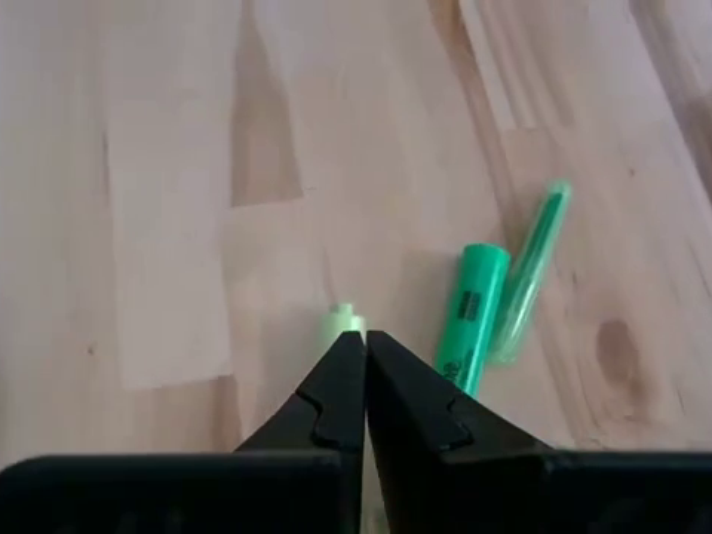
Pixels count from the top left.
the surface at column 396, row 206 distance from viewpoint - 209 millimetres
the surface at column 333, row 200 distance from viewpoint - 207 millimetres
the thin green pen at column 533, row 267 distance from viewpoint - 200 millimetres
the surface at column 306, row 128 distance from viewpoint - 215 millimetres
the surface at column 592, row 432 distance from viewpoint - 192 millimetres
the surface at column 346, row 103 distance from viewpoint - 221 millimetres
